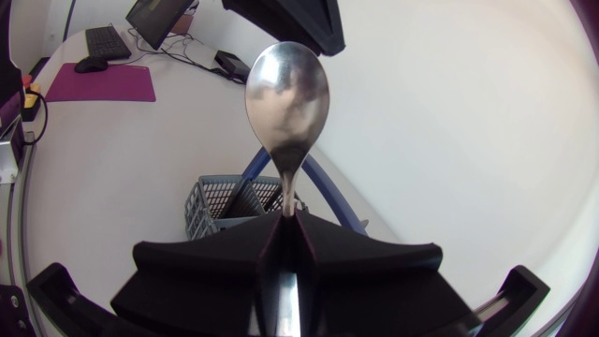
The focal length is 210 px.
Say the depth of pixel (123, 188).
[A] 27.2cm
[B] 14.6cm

A

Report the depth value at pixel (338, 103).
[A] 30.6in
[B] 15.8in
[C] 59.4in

A

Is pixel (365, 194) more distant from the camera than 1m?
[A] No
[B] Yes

A

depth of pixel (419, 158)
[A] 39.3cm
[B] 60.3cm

B

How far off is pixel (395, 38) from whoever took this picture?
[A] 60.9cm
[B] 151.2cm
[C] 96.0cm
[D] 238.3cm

A

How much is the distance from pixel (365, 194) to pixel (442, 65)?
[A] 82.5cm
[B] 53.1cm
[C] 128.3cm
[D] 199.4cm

B

